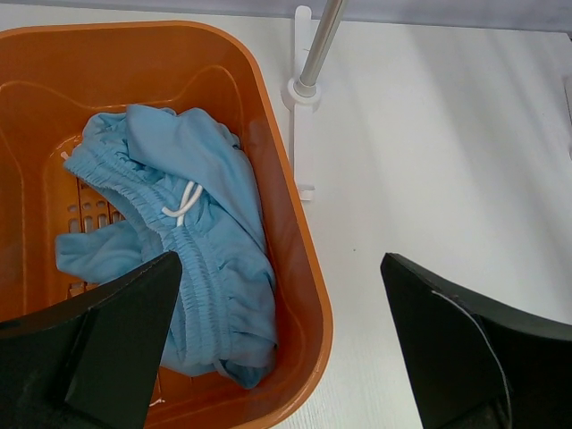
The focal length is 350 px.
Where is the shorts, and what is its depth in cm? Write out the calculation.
Position in the image: (192, 241)
Opposite edges: (56, 246), (265, 246)
Size in the image = 265 - 56 = 209 px
Real size: about 23.0 cm
Depth = focal length * real size / size in the image = 350 * 23.0 / 209 = 38.5 cm
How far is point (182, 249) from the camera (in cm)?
34.1
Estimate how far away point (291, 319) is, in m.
0.343
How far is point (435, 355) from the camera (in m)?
0.101
